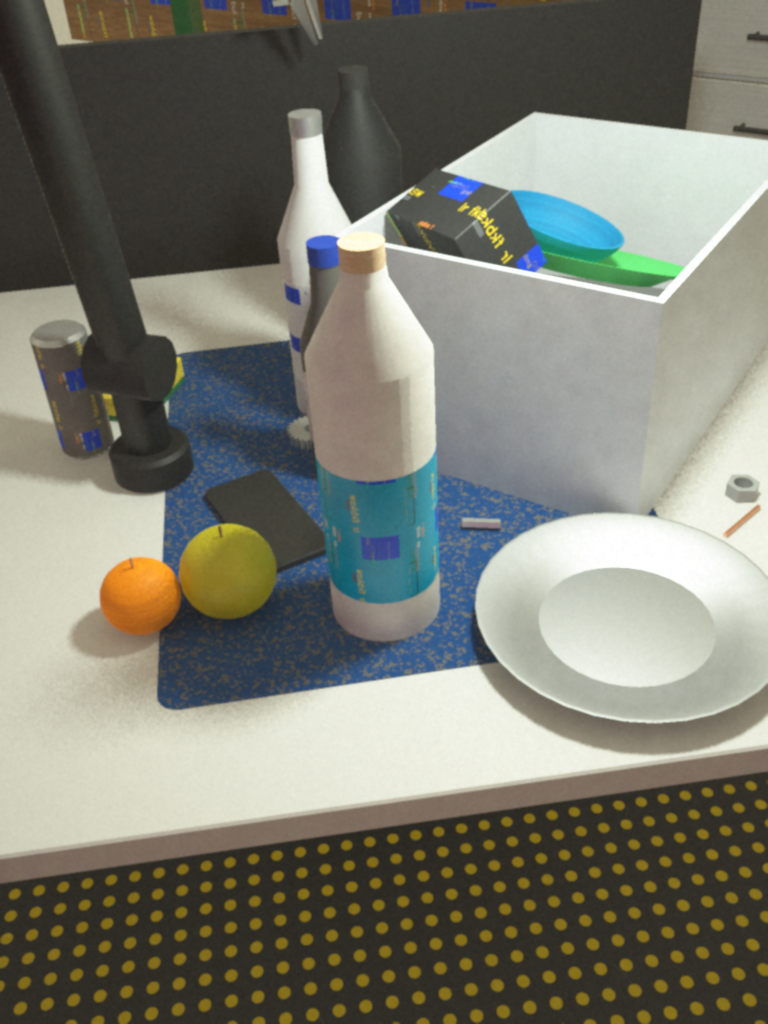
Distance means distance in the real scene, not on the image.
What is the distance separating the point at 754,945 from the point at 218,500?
89.8 centimetres

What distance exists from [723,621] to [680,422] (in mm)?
207

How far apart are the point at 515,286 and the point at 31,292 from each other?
2.654 ft

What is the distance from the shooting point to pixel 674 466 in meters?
0.93

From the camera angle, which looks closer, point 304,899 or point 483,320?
point 483,320

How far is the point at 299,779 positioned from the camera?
0.69 meters

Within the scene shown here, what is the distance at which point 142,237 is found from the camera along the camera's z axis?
1414mm

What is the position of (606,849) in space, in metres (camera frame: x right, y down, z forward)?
(0.308, 0.467, 1.386)

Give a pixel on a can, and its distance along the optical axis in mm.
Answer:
(70, 390), 969 mm

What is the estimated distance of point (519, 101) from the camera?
1371mm

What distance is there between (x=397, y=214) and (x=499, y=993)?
0.93 metres

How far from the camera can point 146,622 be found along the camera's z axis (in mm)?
781

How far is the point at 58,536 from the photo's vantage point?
0.92m

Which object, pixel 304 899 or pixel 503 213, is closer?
pixel 503 213

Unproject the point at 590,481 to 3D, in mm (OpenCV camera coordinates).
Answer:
(180, -27, 874)

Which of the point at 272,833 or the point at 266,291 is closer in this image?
the point at 272,833

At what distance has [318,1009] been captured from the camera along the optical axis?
123.1 cm

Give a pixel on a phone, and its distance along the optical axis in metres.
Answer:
[269, 516], 0.914 metres

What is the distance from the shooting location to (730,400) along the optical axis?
1.04 metres
